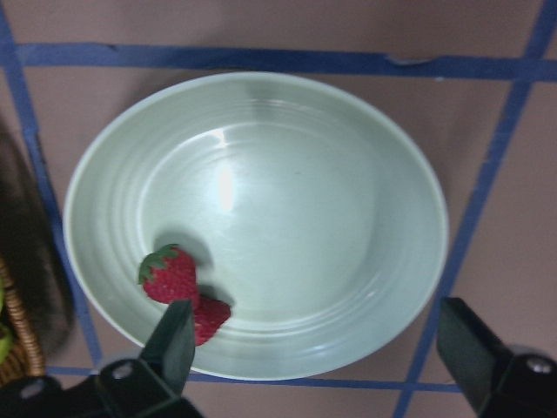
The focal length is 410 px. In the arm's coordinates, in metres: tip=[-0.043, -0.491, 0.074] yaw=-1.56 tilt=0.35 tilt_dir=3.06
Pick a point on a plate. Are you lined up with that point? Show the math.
Plate: at (305, 205)
Spot straight below the gripper: (312, 210)
Gap right in the image ≈ -0.005 m
Gap up in the image ≈ 0.003 m
Image right, in the arm's axes = (cos(yaw), sin(yaw)) = (cos(-1.56), sin(-1.56)) = (0.011, -1.000)
Image up, in the arm's axes = (-sin(yaw), cos(yaw)) = (1.000, 0.011)
Move = gap right × image right + gap up × image up = -0.005 × (0.011, -1.000) + 0.003 × (1.000, 0.011) = (0.003, 0.005) m
New position = tip + move = (-0.043, -0.491) + (0.003, 0.005) = (-0.040, -0.486) m
Distance to move = √(0.003² + 0.005²) = 0.006 m
Lined up (within 0.02 m)? 0.006 < 0.02, so yes
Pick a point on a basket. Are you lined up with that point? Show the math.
Basket: at (23, 361)
Spot straight below the gripper: (312, 210)
Gap right in the image ≈ -0.186 m
Gap up in the image ≈ -0.101 m
Image right, in the arm's axes = (cos(yaw), sin(yaw)) = (cos(-1.56), sin(-1.56)) = (0.011, -1.000)
Image up, in the arm's axes = (-sin(yaw), cos(yaw)) = (1.000, 0.011)
Move = gap right × image right + gap up × image up = -0.186 × (0.011, -1.000) + (-0.101) × (1.000, 0.011) = (-0.103, 0.185) m
New position = tip + move = (-0.043, -0.491) + (-0.103, 0.185) = (-0.146, -0.306) m
Distance to move = √((-0.103)² + 0.185²) = 0.212 m
Lined up (within 0.02 m)? 0.212 ≥ 0.02, so no
